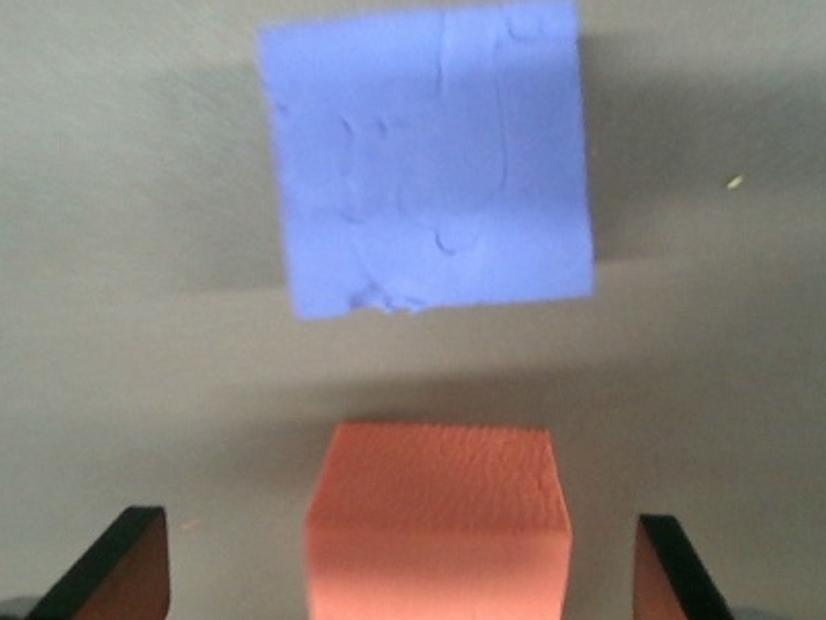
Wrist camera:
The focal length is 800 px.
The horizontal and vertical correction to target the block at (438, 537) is 0.7 centimetres to the right and 0.1 centimetres up.
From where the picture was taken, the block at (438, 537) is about 17.1 centimetres away.
